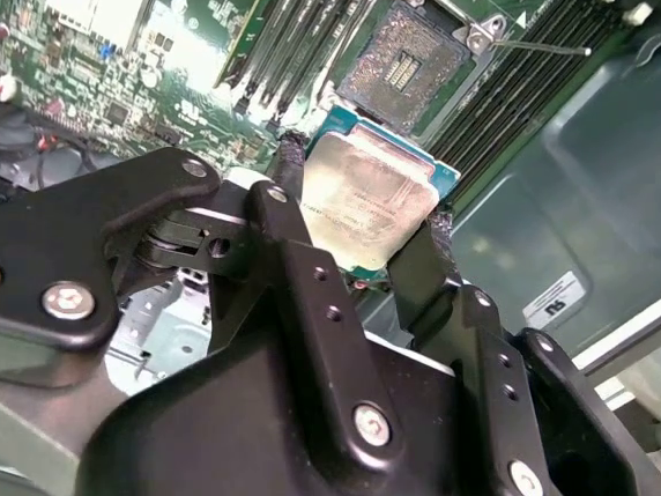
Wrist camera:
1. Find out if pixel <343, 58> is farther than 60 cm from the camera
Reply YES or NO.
NO
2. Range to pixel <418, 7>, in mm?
~235 mm
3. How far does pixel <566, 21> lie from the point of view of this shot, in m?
~0.235 m
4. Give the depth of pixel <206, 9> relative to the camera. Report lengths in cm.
~24.0 cm
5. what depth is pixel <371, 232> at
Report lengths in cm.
~15.0 cm
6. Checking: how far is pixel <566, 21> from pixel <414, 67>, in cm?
~8.0 cm
